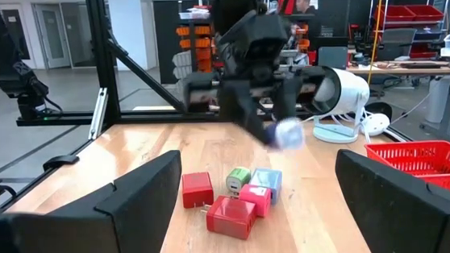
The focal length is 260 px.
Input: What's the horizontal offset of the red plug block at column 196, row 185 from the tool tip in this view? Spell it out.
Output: left by seven centimetres
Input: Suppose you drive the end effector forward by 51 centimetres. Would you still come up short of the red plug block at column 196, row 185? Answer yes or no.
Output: no
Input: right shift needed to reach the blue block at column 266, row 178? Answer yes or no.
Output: yes
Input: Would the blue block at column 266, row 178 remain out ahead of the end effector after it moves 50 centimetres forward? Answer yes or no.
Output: no
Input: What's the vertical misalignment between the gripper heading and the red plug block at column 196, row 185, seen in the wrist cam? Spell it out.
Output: down by eighteen centimetres
